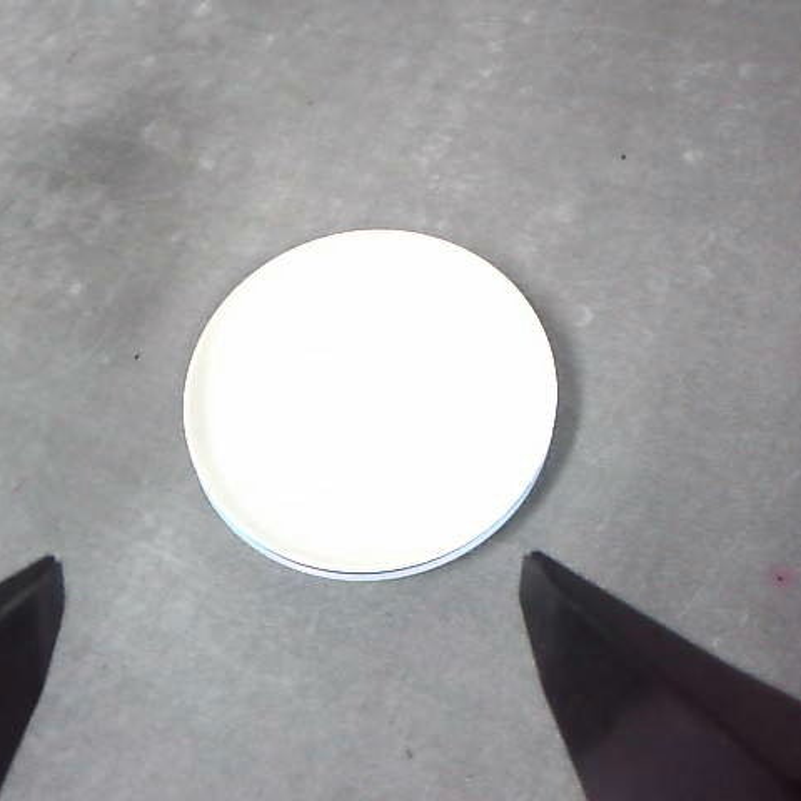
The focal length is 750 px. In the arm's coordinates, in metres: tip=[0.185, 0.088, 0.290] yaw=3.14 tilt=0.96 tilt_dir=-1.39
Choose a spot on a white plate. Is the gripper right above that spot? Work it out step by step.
White plate: at (371, 403)
Where the gripper would land: (432, 770)
Offset right in the picture ≈ -0.016 m
Offset up in the picture ≈ 0.189 m
Picture right, in the arm's axes = (cos(yaw), sin(yaw)) = (cos(3.14), sin(3.14)) = (-1.000, 0.002)
Picture up, in the arm's axes = (-sin(yaw), cos(yaw)) = (-0.002, -1.000)
Move = offset right × picture right + offset up × picture up = -0.016 × (-1.000, 0.002) + 0.189 × (-0.002, -1.000) = (0.016, -0.189) m
New position = tip + move = (0.185, 0.088) + (0.016, -0.189) = (0.201, -0.101) m
Distance to move = √(0.016² + (-0.189)²) = 0.190 m
Lined up (within 0.02 m)? 0.190 ≥ 0.02, so no
